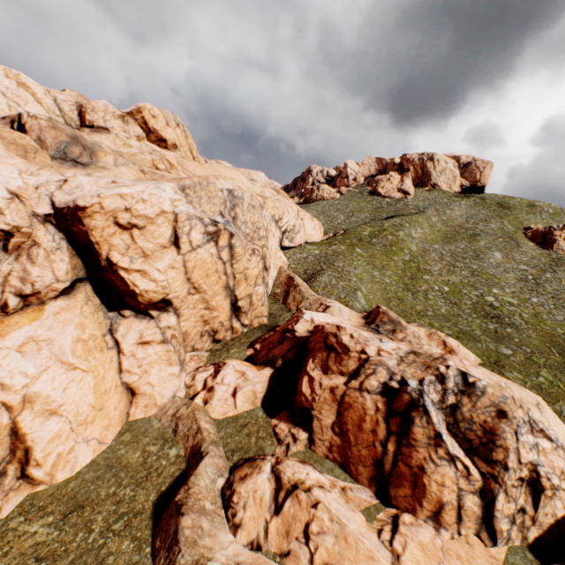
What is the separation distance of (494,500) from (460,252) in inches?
1939

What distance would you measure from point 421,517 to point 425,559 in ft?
5.75

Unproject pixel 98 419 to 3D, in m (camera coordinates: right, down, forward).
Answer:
(-11.34, 8.46, 17.41)

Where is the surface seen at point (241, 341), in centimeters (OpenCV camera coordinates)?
(-415, 594, 2856)

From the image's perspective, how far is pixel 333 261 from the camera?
4328 centimetres

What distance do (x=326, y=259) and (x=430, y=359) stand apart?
26.7 meters

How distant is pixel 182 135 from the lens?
154ft

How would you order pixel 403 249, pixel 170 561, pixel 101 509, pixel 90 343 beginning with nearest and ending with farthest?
pixel 170 561 → pixel 101 509 → pixel 90 343 → pixel 403 249

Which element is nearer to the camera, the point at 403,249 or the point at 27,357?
the point at 27,357

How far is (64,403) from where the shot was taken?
1616 cm

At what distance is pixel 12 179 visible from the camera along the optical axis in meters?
19.8

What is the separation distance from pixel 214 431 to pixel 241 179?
3795 cm

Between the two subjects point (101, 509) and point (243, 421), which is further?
point (243, 421)

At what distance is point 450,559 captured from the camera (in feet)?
42.8

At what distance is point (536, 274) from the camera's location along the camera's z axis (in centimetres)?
4762

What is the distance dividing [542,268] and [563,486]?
4865 centimetres

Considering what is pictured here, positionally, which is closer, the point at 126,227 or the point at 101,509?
the point at 101,509

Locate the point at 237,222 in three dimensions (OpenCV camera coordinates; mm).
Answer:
(-4488, -5999, 28438)

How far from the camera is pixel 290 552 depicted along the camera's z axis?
12750mm

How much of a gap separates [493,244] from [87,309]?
67.9m

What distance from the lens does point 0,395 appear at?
47.9 ft

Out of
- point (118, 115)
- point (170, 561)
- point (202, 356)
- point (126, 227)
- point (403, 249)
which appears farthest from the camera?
point (403, 249)

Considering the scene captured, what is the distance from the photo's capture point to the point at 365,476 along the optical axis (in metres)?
16.3
